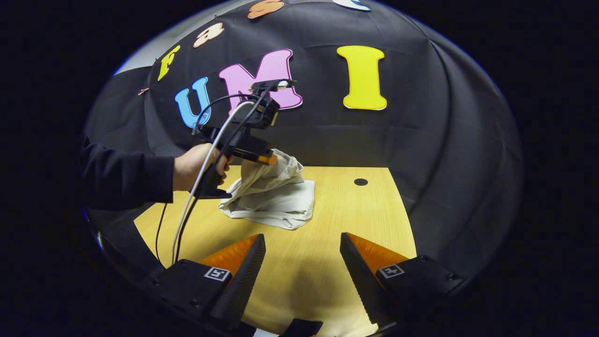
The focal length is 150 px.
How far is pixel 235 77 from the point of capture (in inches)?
18.97

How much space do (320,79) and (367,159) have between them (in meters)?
0.406

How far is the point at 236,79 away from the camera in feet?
1.598

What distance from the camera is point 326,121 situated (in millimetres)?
532

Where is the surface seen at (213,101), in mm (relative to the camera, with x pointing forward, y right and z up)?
(589, -441, 409)

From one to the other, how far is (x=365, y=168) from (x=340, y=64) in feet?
1.570

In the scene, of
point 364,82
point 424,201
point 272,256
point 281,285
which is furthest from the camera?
point 424,201

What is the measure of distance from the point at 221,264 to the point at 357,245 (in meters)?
0.115

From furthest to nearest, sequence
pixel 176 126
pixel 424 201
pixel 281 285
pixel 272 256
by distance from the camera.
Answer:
pixel 176 126 > pixel 424 201 > pixel 272 256 > pixel 281 285

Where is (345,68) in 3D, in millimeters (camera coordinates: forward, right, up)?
(375, 151, 400)

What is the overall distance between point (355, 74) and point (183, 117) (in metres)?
1.011

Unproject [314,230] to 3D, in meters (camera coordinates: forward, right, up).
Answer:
(0.362, 0.037, -0.170)

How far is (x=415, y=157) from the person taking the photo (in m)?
0.499

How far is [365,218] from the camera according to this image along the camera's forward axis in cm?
36.2

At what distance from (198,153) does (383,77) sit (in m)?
0.583

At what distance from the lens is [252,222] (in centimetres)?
41.7

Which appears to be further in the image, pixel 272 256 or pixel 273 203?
pixel 273 203

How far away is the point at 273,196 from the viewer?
0.469m

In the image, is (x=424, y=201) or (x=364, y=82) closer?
(x=364, y=82)

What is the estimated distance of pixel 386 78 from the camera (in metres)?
0.358

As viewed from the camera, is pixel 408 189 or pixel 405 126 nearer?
pixel 405 126

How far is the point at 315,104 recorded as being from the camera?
1.634ft

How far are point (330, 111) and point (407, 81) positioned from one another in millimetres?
340
